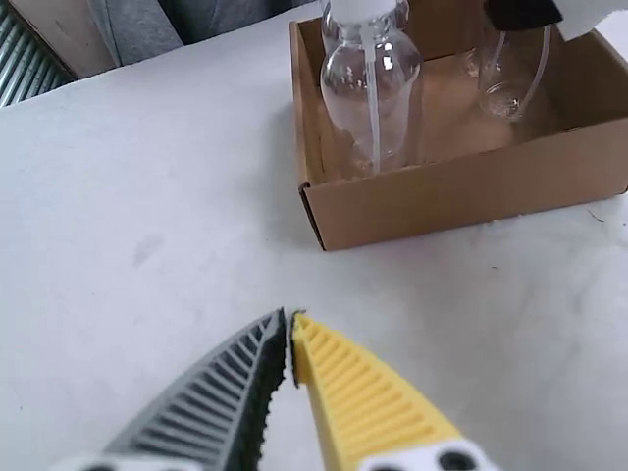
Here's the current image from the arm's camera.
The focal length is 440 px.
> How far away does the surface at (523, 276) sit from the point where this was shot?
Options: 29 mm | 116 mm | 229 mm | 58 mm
229 mm
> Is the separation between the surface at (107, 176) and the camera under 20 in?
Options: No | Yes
Yes
